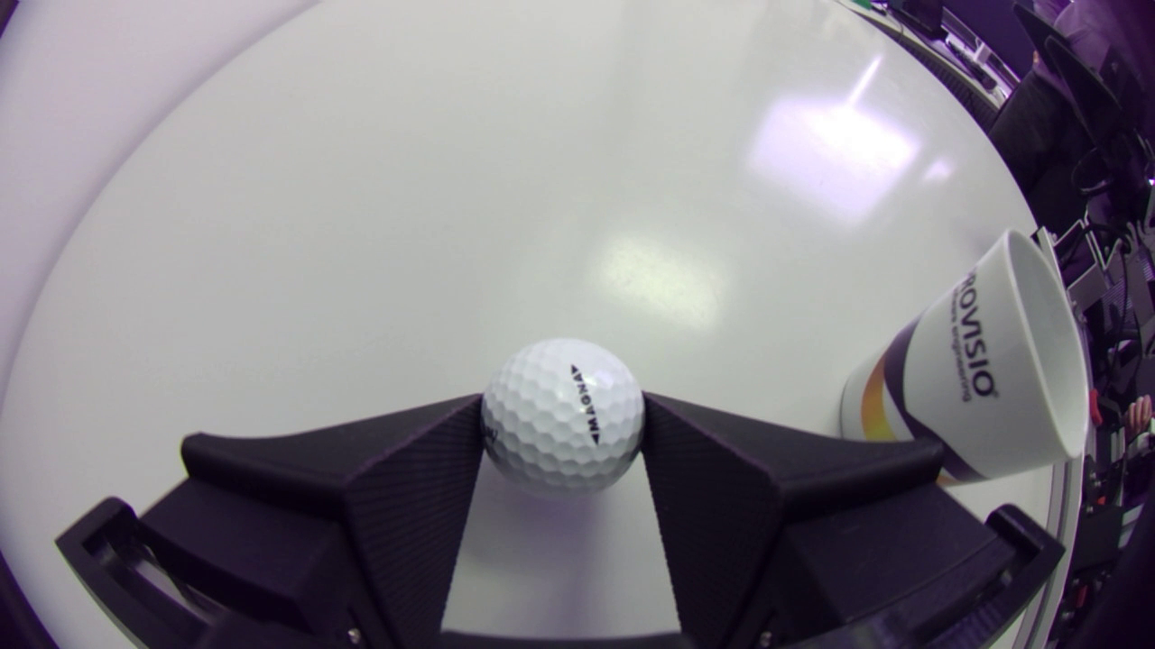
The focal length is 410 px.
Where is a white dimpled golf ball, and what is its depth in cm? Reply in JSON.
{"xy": [562, 415], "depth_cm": 10.8}
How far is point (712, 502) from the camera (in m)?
0.07
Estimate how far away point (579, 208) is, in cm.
18.3
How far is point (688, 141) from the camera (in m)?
0.21
